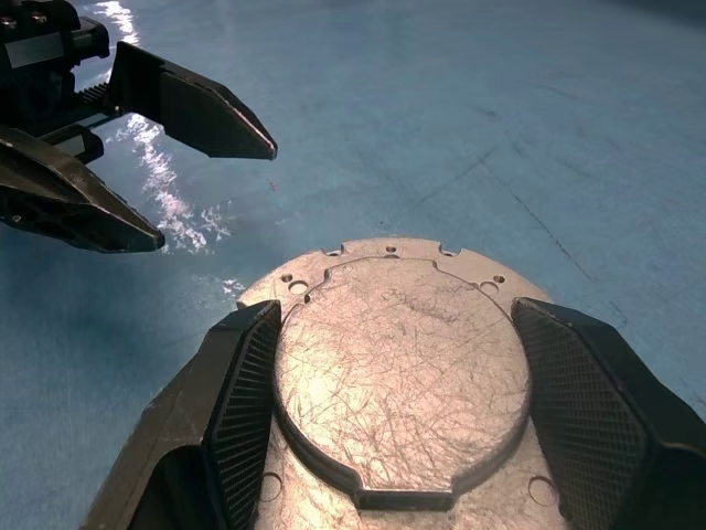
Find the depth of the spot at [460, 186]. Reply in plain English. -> 21.9 cm, roughly.
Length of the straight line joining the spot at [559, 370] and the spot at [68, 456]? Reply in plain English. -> About 13.7 cm, straight-line.
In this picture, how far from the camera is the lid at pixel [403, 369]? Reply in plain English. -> It's about 9.0 cm away.
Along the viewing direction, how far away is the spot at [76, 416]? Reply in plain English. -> The camera is 13.8 cm from the spot at [76, 416].
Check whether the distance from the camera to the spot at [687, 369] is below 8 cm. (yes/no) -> no
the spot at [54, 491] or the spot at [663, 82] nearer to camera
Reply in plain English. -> Closer: the spot at [54, 491]
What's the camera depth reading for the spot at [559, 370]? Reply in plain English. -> It's 8.3 cm away.
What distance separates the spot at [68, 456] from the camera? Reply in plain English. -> I'd estimate 12.9 cm.
